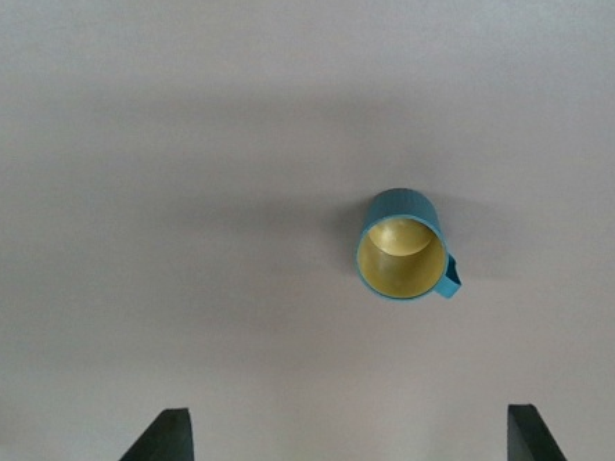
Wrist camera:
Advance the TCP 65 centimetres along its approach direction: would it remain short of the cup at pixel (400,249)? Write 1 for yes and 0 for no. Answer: 0
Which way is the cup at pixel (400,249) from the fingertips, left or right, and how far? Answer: 3.0 centimetres right
